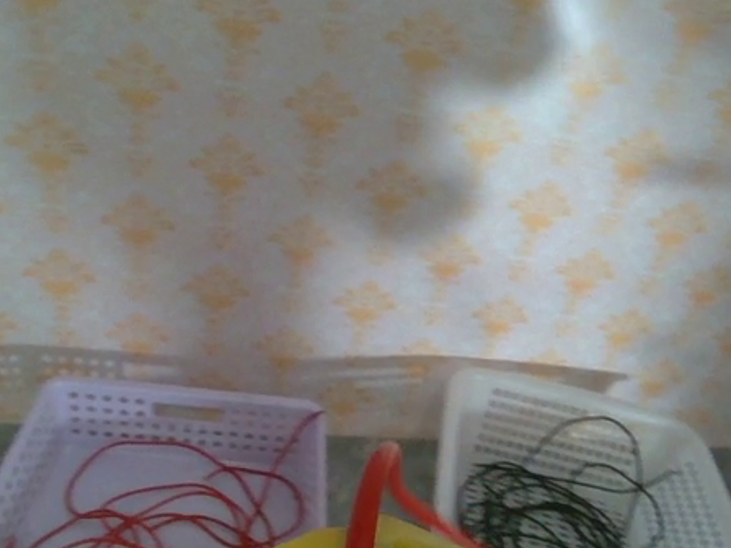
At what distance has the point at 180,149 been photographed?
0.53 meters

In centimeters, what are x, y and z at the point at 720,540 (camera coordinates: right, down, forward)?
(30.8, 23.1, 54.1)

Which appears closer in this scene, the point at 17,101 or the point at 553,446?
the point at 17,101

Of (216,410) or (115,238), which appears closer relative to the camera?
(115,238)

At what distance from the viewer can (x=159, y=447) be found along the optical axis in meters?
0.61

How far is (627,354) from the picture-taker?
707 mm

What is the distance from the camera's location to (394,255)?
0.61 metres

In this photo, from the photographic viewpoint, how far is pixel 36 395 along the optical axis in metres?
0.64

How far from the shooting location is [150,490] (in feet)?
1.89

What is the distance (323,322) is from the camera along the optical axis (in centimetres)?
63.9

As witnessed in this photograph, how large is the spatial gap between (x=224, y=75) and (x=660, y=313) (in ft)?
1.63

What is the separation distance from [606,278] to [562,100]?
19.7 cm

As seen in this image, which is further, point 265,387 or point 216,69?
point 265,387

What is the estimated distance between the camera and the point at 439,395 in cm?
70.5

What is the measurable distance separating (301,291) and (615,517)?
0.40 metres

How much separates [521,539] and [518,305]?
22.9 centimetres

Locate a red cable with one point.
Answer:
(369,501)

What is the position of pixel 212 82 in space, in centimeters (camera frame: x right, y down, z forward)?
(-11.9, -14.8, 50.7)
